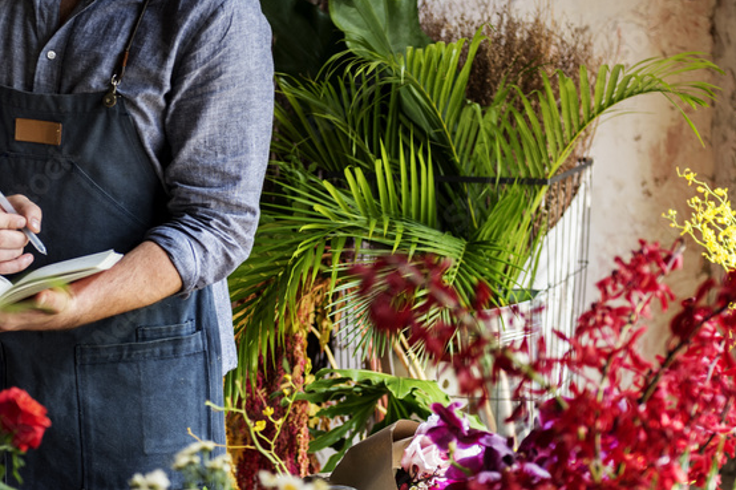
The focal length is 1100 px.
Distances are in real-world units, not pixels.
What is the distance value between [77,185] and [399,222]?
68cm

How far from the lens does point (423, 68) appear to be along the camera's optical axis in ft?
7.28

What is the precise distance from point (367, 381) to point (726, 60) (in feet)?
4.16

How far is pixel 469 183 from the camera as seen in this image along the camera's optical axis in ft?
7.45

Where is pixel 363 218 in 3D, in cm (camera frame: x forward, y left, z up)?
(212, 1, 5)

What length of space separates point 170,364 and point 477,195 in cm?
81

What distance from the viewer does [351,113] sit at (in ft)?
7.46

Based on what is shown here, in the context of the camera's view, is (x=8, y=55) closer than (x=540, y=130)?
Yes

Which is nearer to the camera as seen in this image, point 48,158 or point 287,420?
point 48,158

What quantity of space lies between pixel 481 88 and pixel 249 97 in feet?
3.30

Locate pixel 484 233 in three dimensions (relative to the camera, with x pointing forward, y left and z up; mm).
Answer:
(2202, -228, 23)

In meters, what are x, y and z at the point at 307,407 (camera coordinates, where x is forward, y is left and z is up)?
(2.34, 0.13, -0.35)

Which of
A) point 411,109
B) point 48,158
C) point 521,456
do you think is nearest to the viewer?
point 521,456

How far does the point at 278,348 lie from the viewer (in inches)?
95.3

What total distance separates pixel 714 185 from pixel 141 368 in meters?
1.65

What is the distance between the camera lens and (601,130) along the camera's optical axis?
2756 millimetres

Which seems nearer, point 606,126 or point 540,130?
point 540,130

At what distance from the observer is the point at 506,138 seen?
8.30ft

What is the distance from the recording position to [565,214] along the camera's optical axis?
8.47ft

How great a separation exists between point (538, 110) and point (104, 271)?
1.36m

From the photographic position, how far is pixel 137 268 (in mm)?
1586

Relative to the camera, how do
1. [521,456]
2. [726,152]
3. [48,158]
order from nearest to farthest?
1. [521,456]
2. [48,158]
3. [726,152]

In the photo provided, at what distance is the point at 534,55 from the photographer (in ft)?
8.60
